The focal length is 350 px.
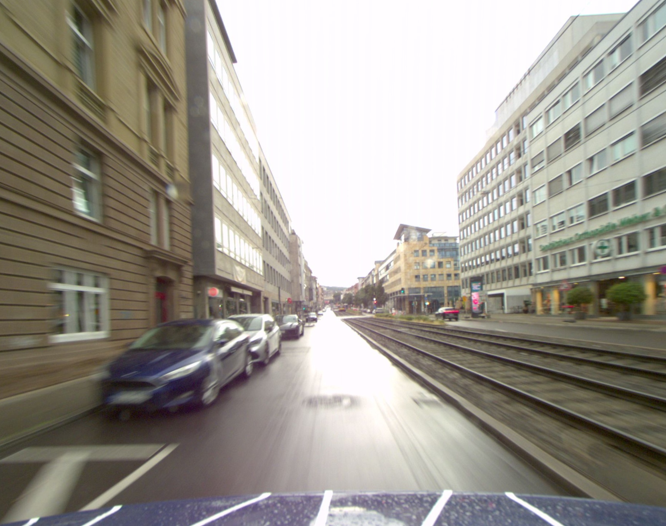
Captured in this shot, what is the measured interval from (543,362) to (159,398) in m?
9.57

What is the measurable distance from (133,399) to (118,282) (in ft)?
21.2

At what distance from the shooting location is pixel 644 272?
2255cm

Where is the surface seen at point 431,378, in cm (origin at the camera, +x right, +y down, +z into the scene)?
(231, 272, 801)

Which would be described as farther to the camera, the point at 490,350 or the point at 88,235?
the point at 490,350

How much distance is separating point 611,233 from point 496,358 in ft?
71.1

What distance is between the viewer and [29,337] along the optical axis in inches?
273

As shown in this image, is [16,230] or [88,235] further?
[88,235]

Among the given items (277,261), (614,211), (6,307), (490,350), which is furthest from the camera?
(277,261)

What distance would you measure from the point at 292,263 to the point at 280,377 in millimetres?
50647

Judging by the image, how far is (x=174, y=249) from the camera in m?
14.0

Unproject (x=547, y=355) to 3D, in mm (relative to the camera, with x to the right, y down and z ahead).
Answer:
(6944, 3031, 11174)

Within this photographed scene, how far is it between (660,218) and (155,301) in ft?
92.2

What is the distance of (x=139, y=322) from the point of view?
1104 centimetres

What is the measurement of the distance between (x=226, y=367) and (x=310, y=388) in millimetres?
1899

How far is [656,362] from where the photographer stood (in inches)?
348

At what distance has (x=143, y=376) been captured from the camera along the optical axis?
198 inches

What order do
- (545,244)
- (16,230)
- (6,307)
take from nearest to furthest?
(6,307)
(16,230)
(545,244)

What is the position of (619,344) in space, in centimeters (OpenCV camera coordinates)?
(1100, 317, 1334)

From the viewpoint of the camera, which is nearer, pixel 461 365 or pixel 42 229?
pixel 42 229

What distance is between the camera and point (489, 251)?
61.0 m

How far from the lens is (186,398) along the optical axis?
16.6 feet

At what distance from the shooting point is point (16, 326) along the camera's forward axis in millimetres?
6677
